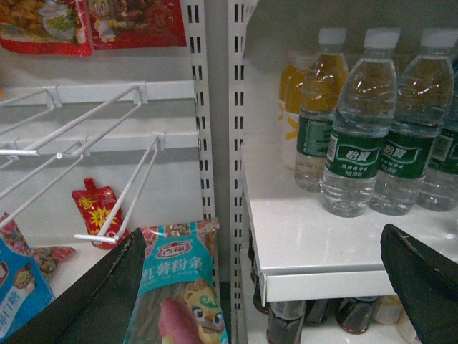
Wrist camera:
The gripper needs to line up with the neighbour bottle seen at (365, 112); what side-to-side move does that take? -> About 5.4 inches right, I think.
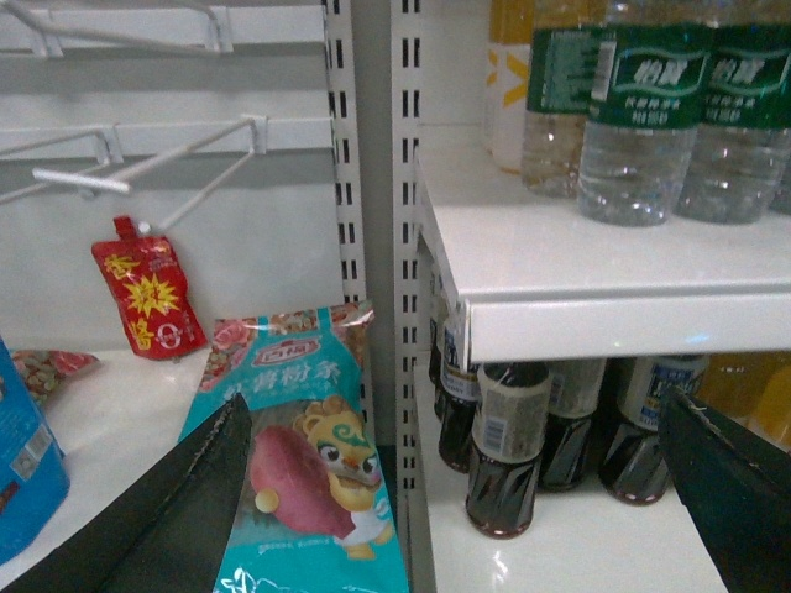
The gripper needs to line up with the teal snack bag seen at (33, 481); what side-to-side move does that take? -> About 11.9 inches left, I think.
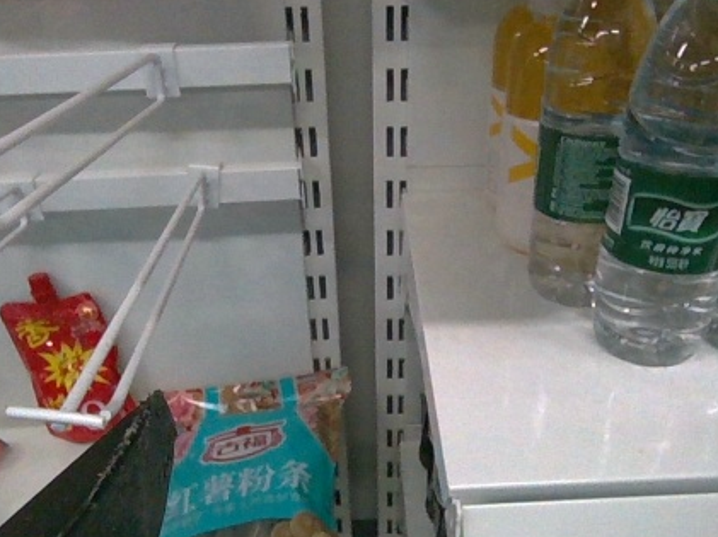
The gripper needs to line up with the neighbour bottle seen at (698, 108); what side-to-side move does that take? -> About 5.4 inches right, I think.
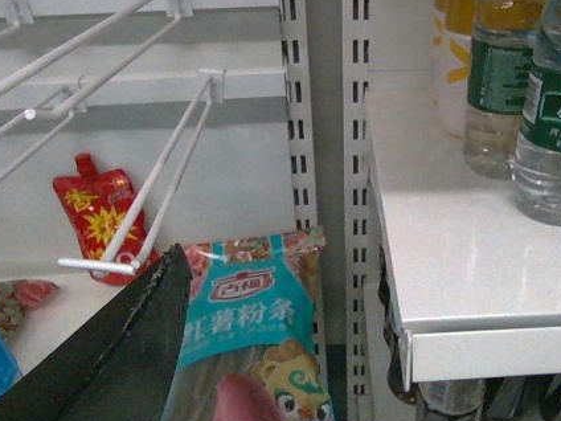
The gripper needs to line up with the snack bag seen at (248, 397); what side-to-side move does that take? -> About 4.1 inches left, I think.
